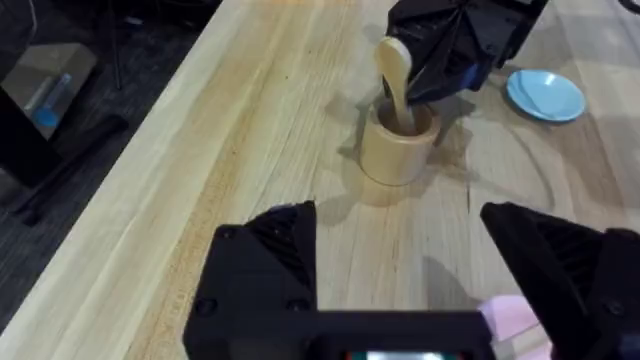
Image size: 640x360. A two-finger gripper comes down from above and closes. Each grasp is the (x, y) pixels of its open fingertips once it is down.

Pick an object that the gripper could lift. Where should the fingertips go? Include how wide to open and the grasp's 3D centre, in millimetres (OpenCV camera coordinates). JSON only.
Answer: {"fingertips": [[360, 64], [424, 80]], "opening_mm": 47, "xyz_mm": [53, -79, 260]}

